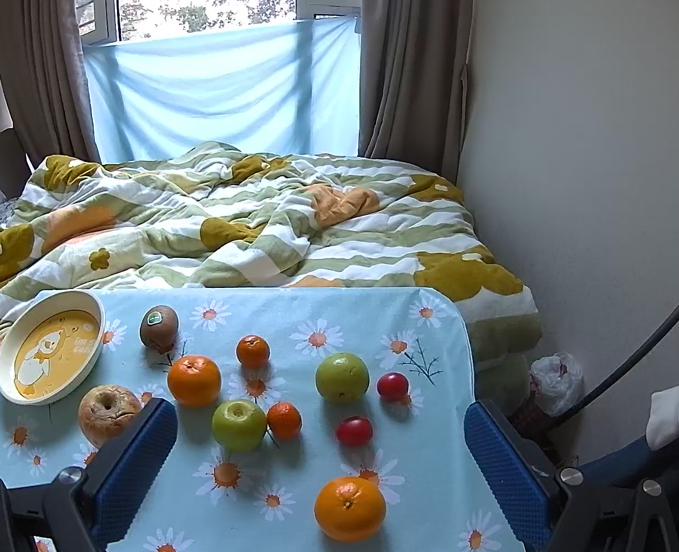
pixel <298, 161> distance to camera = 47.3 in
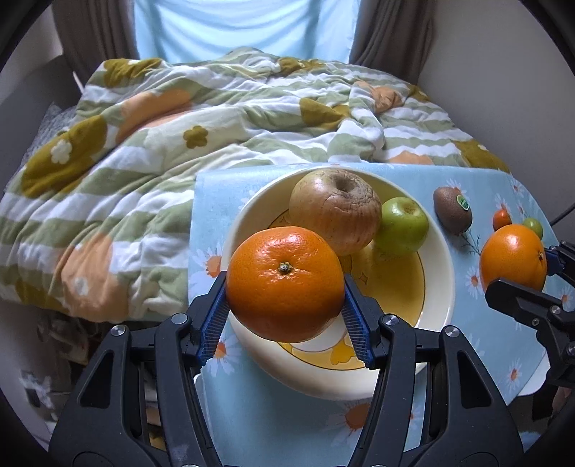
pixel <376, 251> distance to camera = 7.6 in
